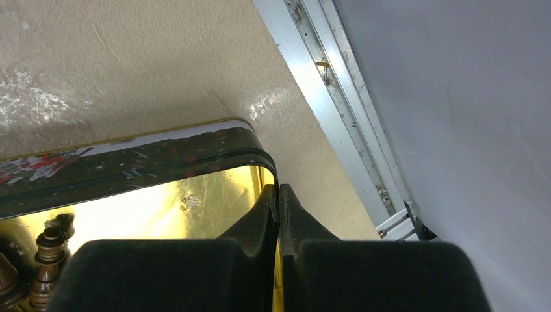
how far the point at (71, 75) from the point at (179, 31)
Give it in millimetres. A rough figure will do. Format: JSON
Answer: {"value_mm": 56}
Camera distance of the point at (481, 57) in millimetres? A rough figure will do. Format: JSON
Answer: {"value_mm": 119}
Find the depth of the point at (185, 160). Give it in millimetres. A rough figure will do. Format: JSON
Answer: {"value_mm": 131}
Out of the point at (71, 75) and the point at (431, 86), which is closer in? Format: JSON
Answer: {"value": "point at (71, 75)"}
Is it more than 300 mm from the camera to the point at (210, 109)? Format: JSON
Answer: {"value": false}
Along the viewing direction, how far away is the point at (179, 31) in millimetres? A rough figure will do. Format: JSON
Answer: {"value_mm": 140}
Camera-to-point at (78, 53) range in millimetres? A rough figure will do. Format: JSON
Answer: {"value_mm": 132}
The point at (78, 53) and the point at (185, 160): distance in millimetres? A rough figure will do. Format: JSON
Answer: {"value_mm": 72}
